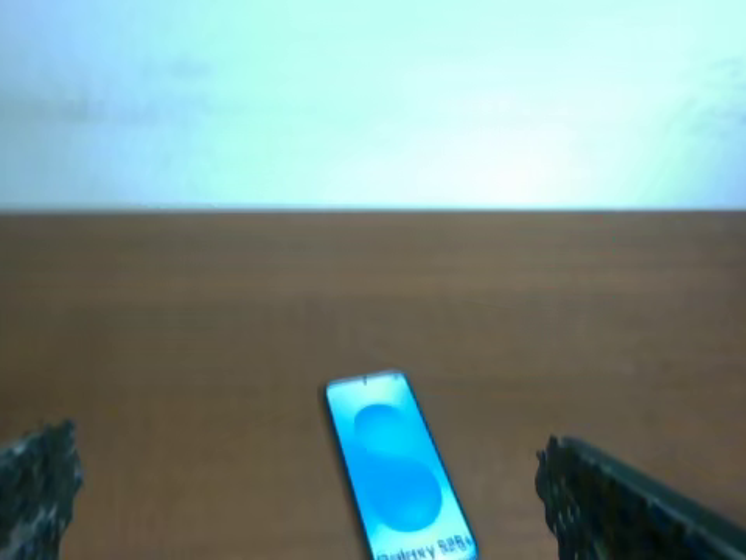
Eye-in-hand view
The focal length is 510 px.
- jaw tip to the phone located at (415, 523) distance: 11.9 in
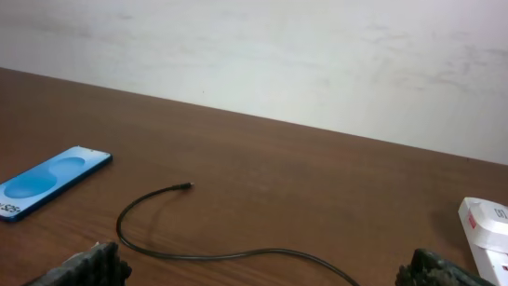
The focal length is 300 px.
- jaw tip to the phone distance: 15.9 in
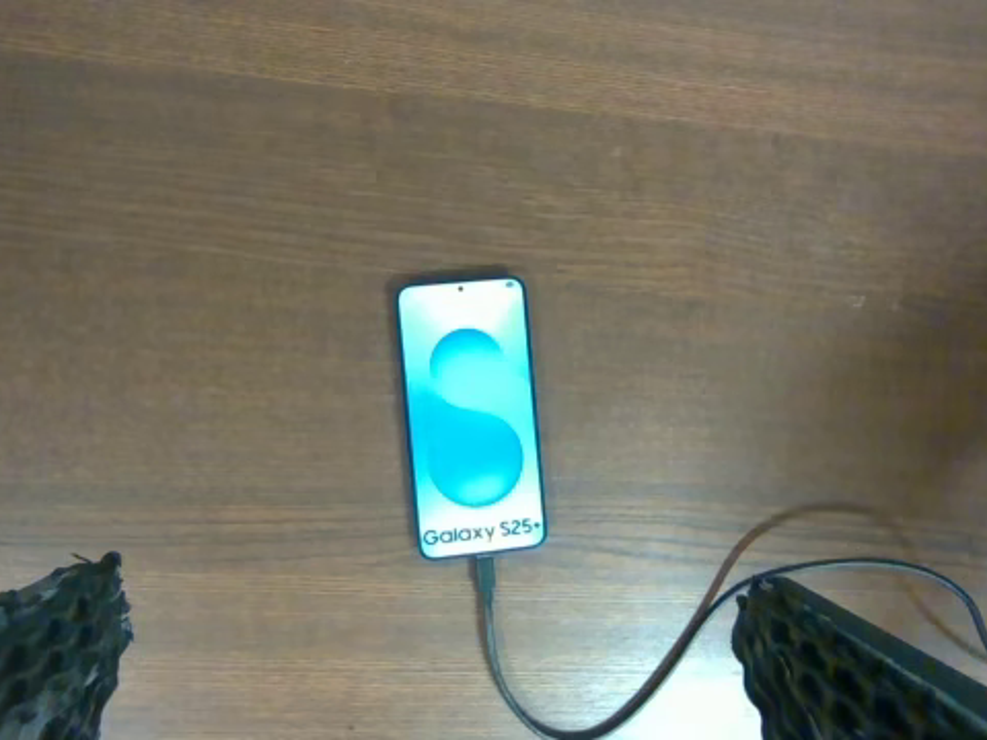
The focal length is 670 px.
- jaw tip to the phone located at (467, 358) distance: 11.5 in
